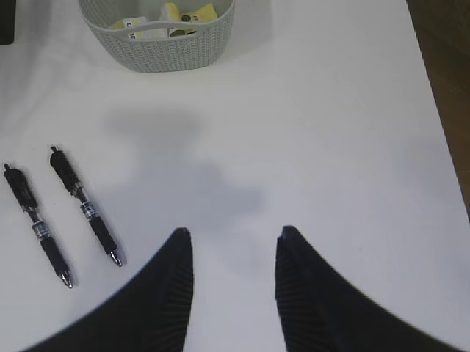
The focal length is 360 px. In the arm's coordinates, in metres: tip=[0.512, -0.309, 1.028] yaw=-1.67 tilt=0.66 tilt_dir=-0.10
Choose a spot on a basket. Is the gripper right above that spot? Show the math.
Basket: at (194, 50)
Going straight down, the gripper lands at: (228, 243)
Offset right in the picture: about -0.034 m
Offset up in the picture: about 0.196 m
Picture right, in the arm's axes = (cos(yaw), sin(yaw)) = (cos(-1.67), sin(-1.67)) = (-0.099, -0.995)
Picture up, in the arm's axes = (-sin(yaw), cos(yaw)) = (0.995, -0.099)
Move = offset right * picture right + offset up * picture up = -0.034 * (-0.099, -0.995) + 0.196 * (0.995, -0.099) = (0.198, 0.014) m
Target = tip + move = (0.512, -0.309) + (0.198, 0.014) = (0.710, -0.295) m
Distance to move = sqrt(0.198^2 + 0.014^2) = 0.198 m
Lined up (within 0.02 m)? 0.198 >= 0.02, so no
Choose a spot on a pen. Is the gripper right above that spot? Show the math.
Pen: at (15, 177)
Going straight down, the gripper lands at: (228, 243)
Offset right in the picture: about -0.215 m
Offset up in the picture: about 0.068 m
Picture right, in the arm's axes = (cos(yaw), sin(yaw)) = (cos(-1.67), sin(-1.67)) = (-0.099, -0.995)
Picture up, in the arm's axes = (-sin(yaw), cos(yaw)) = (0.995, -0.099)
Move = offset right * picture right + offset up * picture up = -0.215 * (-0.099, -0.995) + 0.068 * (0.995, -0.099) = (0.089, 0.207) m
Target = tip + move = (0.512, -0.309) + (0.089, 0.207) = (0.601, -0.102) m
Distance to move = sqrt(0.089^2 + 0.207^2) = 0.225 m
Lined up (within 0.02 m)? 0.225 >= 0.02, so no
